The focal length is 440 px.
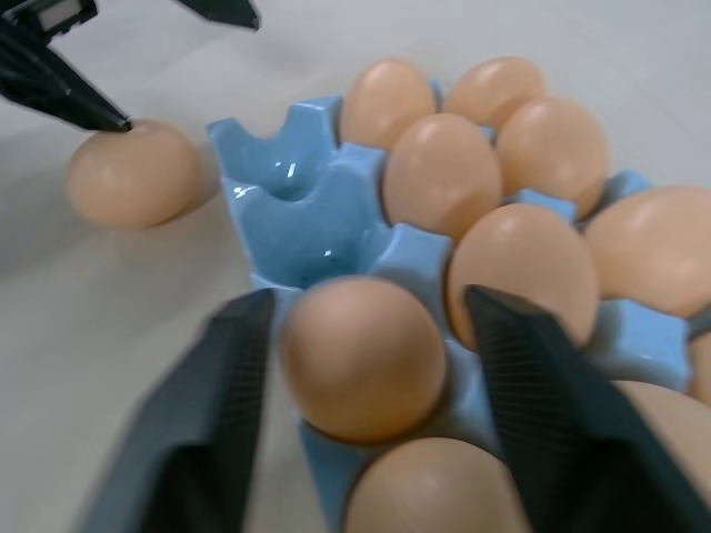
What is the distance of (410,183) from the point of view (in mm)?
132

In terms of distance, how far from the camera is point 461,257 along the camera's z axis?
118 millimetres

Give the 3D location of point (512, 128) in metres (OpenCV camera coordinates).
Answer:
(0.057, -0.048, 0.153)

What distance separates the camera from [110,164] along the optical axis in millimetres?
160

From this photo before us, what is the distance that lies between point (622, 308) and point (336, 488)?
0.087m

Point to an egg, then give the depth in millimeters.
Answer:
(362, 355), 92 millimeters

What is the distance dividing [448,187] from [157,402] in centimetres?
9.6

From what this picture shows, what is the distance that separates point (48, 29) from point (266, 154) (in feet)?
0.328

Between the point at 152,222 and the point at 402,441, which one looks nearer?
the point at 402,441

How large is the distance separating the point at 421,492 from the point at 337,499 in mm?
22

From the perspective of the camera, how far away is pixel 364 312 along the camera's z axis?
0.313 feet

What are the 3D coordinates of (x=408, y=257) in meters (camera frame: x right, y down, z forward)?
(0.016, -0.003, 0.119)

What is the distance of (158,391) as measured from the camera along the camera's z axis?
6.6cm

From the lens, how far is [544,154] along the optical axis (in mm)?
144

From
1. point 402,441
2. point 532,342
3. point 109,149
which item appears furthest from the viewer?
point 109,149

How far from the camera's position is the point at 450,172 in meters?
0.129

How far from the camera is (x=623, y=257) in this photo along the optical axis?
12.3 cm

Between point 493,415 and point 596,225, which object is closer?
point 493,415
